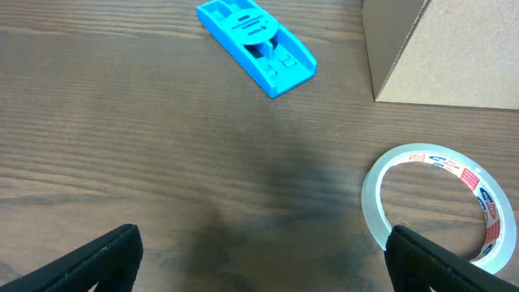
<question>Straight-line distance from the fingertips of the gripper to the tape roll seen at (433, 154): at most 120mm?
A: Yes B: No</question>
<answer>B</answer>
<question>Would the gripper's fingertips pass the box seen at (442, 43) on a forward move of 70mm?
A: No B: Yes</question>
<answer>A</answer>
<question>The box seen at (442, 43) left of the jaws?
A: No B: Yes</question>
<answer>A</answer>
